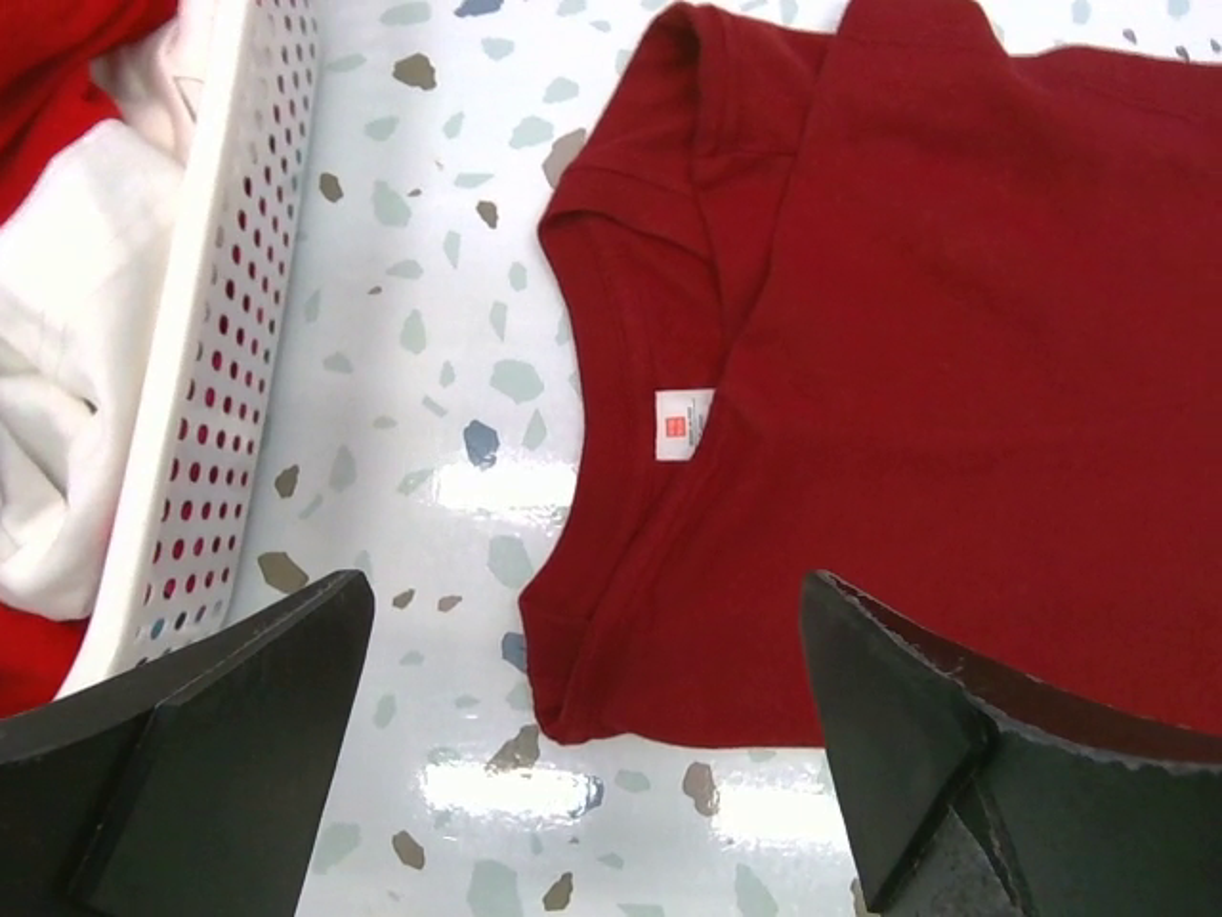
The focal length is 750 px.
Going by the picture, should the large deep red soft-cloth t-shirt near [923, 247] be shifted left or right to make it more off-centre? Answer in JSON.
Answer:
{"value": "right"}
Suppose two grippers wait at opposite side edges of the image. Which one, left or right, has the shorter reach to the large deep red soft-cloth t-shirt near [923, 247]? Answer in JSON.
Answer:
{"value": "right"}
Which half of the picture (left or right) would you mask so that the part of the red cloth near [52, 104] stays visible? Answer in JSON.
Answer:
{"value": "right"}
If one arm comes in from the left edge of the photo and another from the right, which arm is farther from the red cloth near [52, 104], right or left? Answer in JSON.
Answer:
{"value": "right"}
